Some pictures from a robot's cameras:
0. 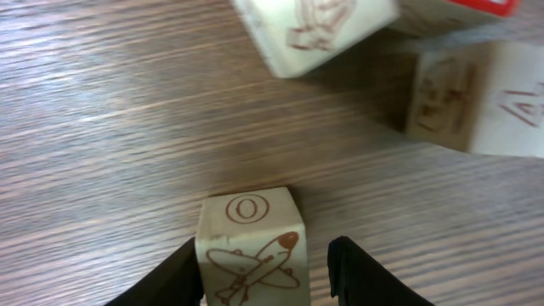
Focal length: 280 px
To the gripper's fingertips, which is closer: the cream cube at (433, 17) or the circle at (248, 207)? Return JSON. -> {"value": "circle"}
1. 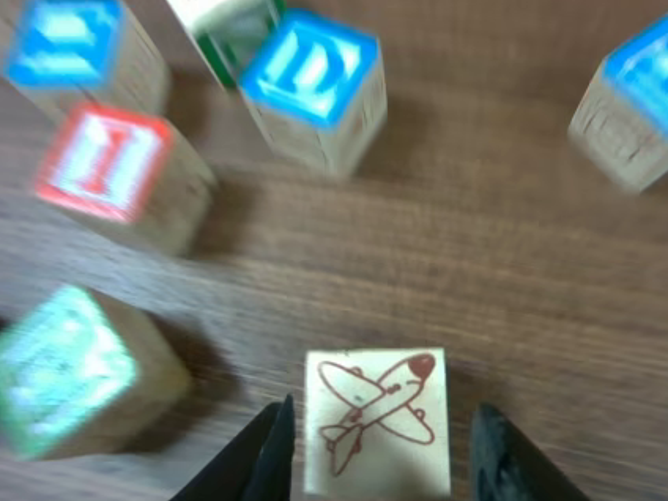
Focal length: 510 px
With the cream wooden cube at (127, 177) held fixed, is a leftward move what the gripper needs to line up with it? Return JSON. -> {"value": true}
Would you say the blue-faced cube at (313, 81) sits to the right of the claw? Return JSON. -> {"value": false}
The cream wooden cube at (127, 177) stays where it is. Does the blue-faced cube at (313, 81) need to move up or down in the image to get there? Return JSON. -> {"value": "down"}
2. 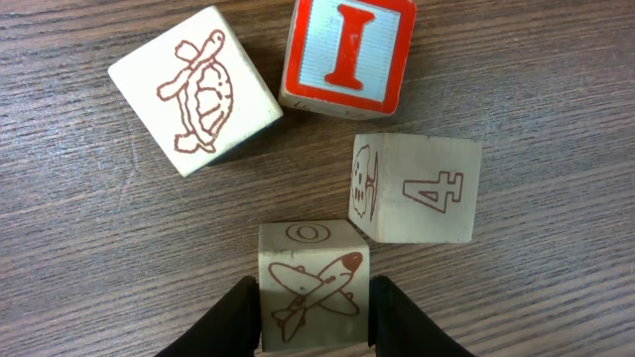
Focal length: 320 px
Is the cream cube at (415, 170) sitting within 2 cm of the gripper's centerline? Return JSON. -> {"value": false}
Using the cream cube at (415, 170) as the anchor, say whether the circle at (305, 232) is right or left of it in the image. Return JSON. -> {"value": "left"}
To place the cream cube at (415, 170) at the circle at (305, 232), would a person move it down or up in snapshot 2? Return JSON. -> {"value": "down"}
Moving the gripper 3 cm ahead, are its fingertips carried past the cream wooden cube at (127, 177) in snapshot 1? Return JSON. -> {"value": false}
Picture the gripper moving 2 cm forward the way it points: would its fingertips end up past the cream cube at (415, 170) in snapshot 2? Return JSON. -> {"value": true}
